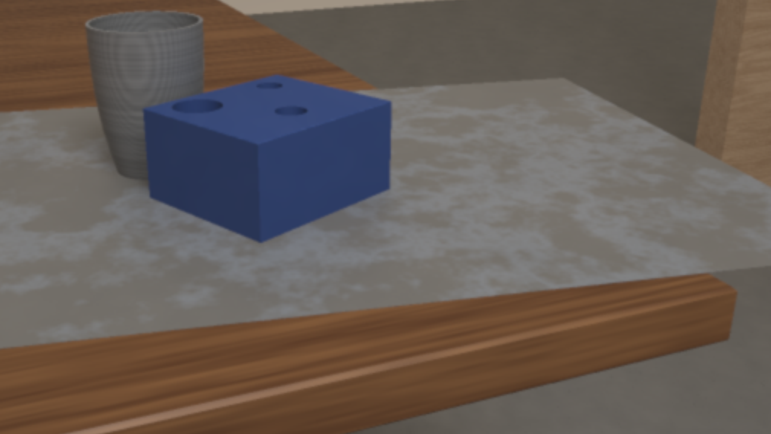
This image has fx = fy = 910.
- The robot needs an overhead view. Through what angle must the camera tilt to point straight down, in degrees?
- 67°
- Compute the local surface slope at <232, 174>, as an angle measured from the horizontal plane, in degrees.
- 90°
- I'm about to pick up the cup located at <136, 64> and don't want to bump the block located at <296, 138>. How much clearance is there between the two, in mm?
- 7 millimeters
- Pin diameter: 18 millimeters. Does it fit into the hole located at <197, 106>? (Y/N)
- Y
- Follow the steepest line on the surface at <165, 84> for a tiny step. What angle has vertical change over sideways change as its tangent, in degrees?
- 86°
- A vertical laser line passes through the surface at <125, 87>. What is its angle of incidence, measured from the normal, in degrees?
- 86°
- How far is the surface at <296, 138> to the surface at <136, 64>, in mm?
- 117 millimeters
